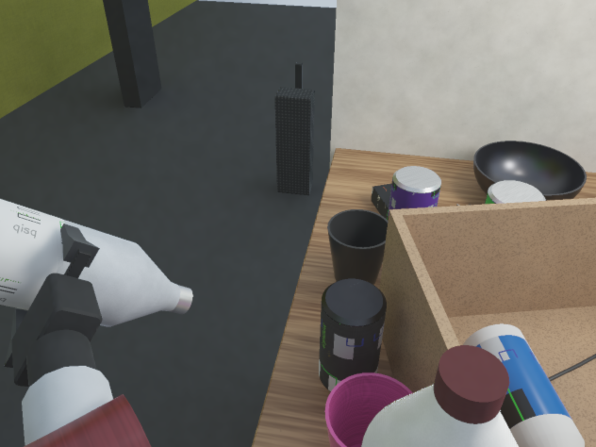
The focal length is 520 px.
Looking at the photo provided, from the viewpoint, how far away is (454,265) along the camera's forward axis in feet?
2.022

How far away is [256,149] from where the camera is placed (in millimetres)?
2594

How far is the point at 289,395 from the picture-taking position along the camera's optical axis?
583 millimetres

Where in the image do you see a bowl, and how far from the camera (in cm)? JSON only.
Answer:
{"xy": [529, 168], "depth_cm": 92.1}

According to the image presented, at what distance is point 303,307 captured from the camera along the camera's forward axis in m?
0.687

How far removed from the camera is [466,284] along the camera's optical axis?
0.637m

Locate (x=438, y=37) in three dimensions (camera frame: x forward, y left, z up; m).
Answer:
(0.867, -0.236, 0.312)

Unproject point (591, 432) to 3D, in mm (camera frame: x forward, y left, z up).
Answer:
(545, -302, -215)

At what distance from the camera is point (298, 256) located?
1945mm

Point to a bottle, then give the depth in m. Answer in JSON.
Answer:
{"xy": [25, 252], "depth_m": 0.441}

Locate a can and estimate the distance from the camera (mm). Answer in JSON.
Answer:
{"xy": [350, 330], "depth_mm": 511}

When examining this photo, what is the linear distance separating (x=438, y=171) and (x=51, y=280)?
72.6 cm

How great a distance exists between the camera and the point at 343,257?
2.210 feet

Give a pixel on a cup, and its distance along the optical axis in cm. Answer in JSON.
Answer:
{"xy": [357, 235], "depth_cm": 73.4}

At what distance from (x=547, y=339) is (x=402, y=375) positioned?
8.22 inches

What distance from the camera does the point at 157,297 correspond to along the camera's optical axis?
0.538m

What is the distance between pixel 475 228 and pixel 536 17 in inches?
17.55

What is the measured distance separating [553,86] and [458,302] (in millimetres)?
462
